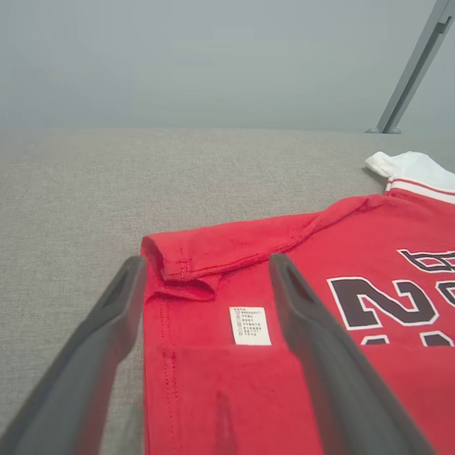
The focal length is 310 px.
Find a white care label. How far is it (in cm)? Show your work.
Pixel: (248, 318)
Edges: (232, 326), (267, 326)
Size in the image = 267 - 232 = 35 px
True size: about 2.5 cm
Depth = focal length * true size / size in the image = 310 * 2.5 / 35 = 22.1 cm
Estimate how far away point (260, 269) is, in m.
0.25
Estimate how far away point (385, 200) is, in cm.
31.0
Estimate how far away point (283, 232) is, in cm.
26.8
